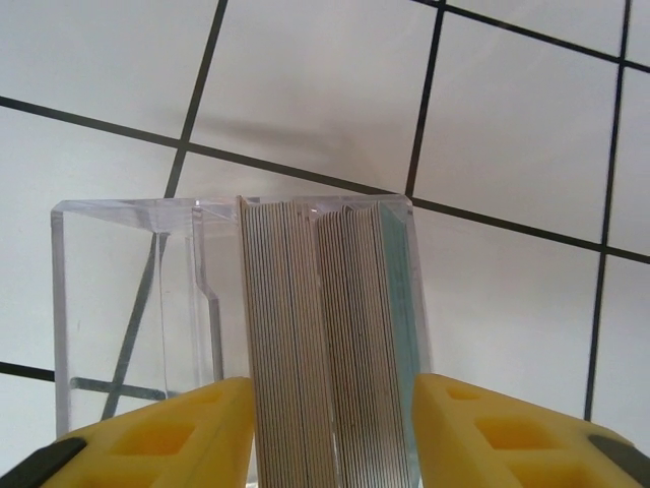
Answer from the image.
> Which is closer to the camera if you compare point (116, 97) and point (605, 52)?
Point (116, 97).
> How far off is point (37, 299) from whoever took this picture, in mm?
152 mm.
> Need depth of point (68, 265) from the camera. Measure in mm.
155 mm.
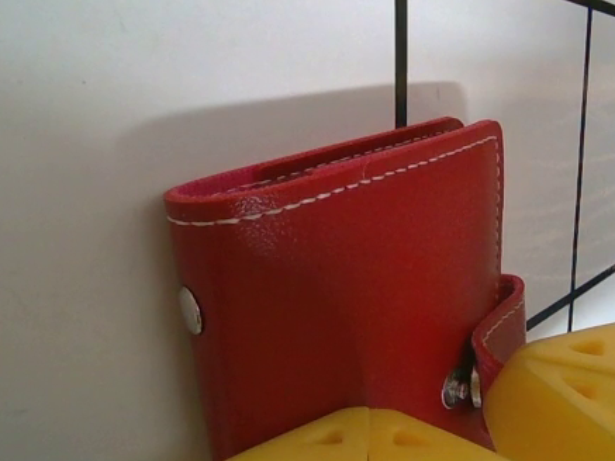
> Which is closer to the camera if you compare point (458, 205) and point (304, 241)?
Point (304, 241).
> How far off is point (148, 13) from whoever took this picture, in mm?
74 mm.
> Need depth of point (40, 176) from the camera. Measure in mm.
68 mm.
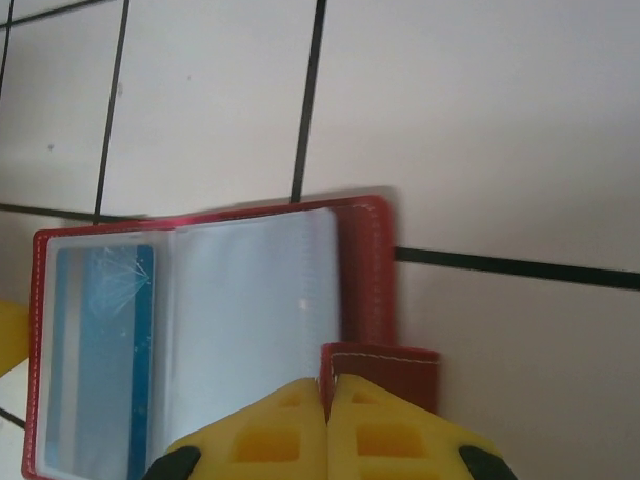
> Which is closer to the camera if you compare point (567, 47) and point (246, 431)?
Point (246, 431).
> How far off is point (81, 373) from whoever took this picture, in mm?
157 mm.
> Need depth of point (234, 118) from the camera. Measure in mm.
147 mm.
